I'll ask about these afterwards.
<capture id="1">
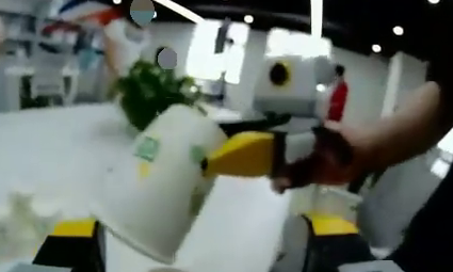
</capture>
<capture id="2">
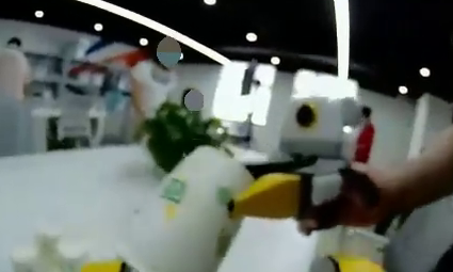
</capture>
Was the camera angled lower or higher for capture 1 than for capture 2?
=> lower
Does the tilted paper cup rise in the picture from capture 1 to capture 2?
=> no
